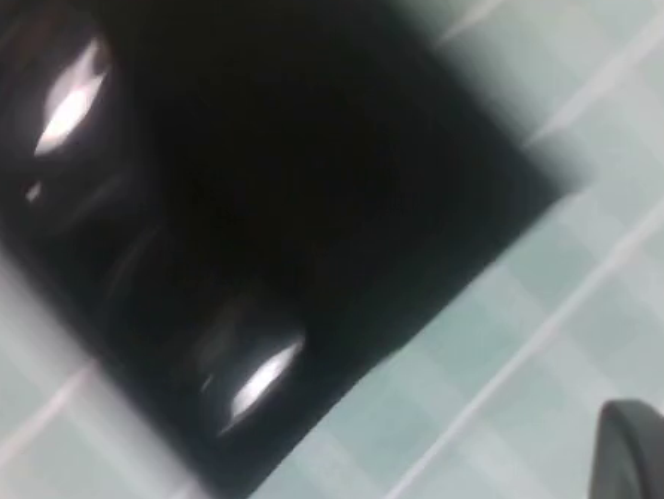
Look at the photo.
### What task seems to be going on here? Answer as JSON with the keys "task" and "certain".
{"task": "possibly approaching or handling an item on a cloth-like surface", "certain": false}

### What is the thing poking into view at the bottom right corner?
It is a dark, rounded tip that looks like part of a gripper finger.

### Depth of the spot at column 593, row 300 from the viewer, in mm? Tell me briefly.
Looks like 312 millimeters.

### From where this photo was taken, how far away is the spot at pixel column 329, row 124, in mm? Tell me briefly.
Depth: 267 millimeters.

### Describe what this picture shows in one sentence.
A blurry close-up shows a glossy black, straight-edged object lying on a pale green checked surface, with a dark finger-like part at the edge of the view.

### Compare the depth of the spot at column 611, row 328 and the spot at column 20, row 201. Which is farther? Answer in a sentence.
The spot at column 611, row 328, it's more distant.

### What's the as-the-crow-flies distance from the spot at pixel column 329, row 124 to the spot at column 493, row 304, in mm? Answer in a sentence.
That's roughly 88 millimeters.

